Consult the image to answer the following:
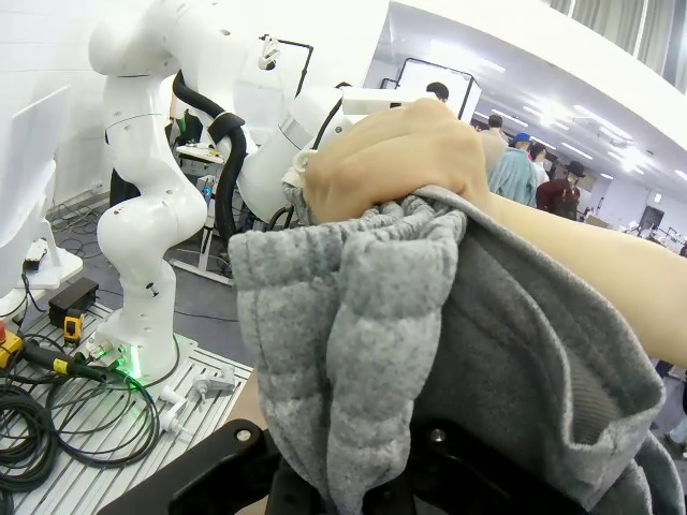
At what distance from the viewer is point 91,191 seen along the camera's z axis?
292.0 cm

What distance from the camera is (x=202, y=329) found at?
6.954 ft

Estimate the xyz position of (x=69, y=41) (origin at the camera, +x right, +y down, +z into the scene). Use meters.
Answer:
(-1.894, -1.556, 1.865)

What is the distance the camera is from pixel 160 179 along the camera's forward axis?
656 millimetres

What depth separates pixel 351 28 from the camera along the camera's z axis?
3.368 metres

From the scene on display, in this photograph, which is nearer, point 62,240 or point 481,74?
point 62,240

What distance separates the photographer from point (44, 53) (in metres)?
1.689

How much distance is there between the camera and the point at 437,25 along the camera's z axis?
11.511ft

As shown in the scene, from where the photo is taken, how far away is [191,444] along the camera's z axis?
644 millimetres

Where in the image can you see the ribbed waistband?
(354, 311)

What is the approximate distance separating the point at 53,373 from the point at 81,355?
0.091 metres

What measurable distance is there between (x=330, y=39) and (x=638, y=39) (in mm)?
3225

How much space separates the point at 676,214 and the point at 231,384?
7279mm

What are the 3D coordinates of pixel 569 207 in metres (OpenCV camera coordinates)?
(2.278, -0.598, 3.454)

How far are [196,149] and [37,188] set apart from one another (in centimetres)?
165.9

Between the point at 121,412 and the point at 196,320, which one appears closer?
the point at 121,412

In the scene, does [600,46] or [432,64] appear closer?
[600,46]

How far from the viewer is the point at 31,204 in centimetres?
66.8
